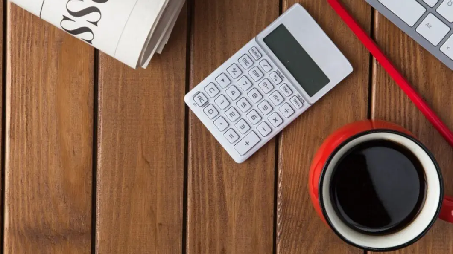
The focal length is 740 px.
Prompt: the calculator keypad, width
In millimetres, please. Answer in JSON.
Response: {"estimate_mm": 66}

Prompt: the white inner rim of mug seen at (411, 227), width
In millimetres, please. Answer in JSON.
Response: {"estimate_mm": 81}

